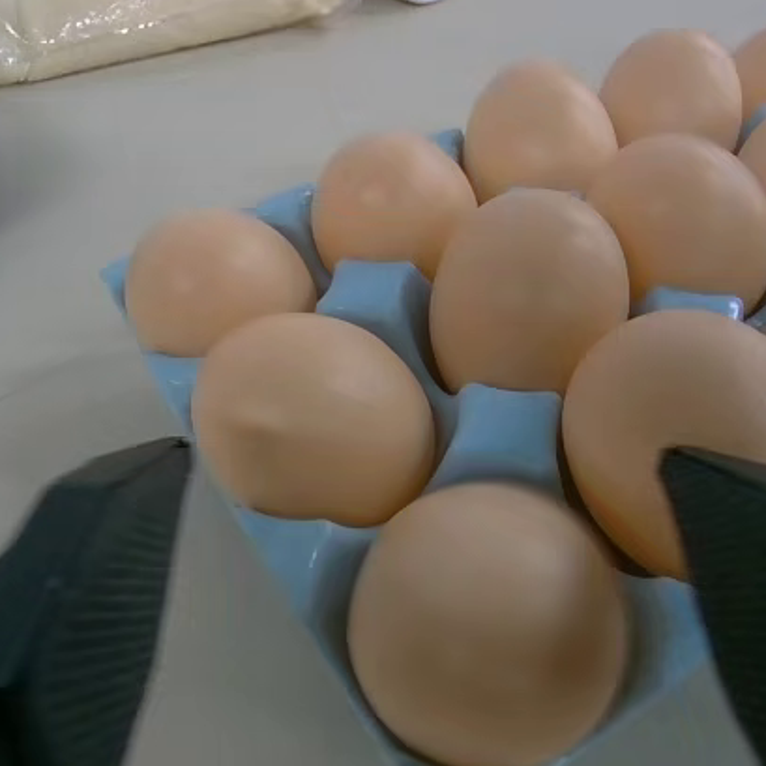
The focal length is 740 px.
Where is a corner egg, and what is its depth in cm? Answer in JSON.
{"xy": [489, 622], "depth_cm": 8.8}
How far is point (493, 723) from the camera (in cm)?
8.7
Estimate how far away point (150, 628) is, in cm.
8.5
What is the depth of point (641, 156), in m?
0.144
